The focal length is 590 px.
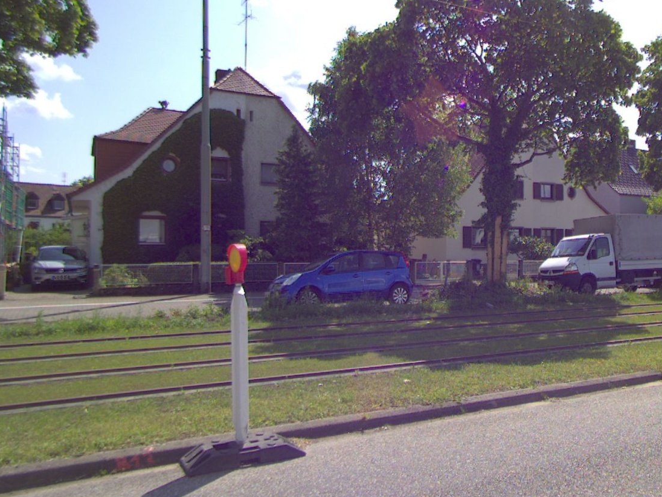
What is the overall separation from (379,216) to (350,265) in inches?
368

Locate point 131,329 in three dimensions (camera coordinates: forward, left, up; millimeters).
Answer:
(11634, 3552, -1404)

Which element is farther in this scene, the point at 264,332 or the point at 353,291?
the point at 353,291

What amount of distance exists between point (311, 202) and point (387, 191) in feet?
10.6

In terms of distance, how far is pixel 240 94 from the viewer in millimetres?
28777

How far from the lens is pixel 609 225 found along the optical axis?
19461mm

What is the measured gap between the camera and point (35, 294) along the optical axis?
67.0 feet

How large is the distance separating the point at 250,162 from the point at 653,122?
1838 centimetres

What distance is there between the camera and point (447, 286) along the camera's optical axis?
16.9 meters

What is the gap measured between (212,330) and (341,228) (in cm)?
1440

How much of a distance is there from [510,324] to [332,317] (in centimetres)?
378

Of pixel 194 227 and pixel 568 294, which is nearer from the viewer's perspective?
pixel 568 294

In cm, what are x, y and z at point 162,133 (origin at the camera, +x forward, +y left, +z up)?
(2762, 729, 489)

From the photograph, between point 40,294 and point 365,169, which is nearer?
point 40,294

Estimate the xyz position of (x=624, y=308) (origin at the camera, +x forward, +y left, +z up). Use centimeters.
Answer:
(1361, -711, -143)

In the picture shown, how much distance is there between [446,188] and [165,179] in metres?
12.3

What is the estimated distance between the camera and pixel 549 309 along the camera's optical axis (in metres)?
13.9

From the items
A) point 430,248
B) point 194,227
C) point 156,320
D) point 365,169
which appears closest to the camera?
point 156,320

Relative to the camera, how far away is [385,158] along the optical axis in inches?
1171

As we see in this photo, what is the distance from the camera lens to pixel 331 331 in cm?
1079

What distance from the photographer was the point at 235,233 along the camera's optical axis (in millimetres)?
25876

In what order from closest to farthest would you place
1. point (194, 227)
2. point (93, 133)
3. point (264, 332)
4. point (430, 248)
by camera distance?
point (264, 332) < point (194, 227) < point (93, 133) < point (430, 248)

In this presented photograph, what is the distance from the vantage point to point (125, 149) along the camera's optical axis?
28.7 meters
